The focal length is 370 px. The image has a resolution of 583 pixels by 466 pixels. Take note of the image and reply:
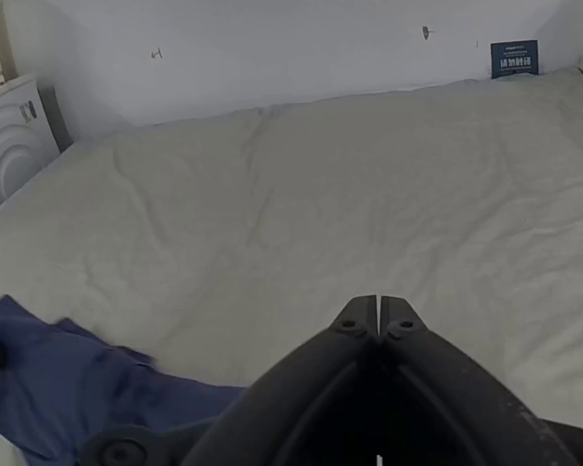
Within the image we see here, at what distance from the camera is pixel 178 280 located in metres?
0.581

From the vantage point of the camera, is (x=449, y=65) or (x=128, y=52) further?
(x=128, y=52)

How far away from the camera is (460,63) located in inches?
41.41

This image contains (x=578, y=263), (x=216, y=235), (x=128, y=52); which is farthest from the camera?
(x=128, y=52)

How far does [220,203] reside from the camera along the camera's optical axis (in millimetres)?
741

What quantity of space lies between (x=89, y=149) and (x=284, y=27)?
0.835 meters

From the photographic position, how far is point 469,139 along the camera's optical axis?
0.706 meters

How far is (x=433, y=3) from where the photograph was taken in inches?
37.54

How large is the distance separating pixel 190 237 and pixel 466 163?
52.9 cm

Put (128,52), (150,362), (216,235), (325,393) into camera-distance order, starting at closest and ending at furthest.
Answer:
(325,393)
(150,362)
(216,235)
(128,52)

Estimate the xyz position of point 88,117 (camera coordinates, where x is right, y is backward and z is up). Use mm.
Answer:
(-936, -1502, 446)

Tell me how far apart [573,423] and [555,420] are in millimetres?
18

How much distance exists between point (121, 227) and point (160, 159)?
323 millimetres

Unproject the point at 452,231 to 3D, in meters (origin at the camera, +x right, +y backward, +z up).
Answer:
(0.231, -0.511, -0.004)

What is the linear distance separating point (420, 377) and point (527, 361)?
1.125 feet

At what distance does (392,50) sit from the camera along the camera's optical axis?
1077mm

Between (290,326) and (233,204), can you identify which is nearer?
(290,326)

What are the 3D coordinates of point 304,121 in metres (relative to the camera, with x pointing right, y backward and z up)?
(0.031, -1.021, 0.313)

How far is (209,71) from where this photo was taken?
1.257 meters

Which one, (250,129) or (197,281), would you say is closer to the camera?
(197,281)

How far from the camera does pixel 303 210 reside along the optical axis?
654 mm

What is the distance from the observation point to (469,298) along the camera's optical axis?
41.5cm

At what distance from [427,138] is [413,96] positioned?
0.325 m
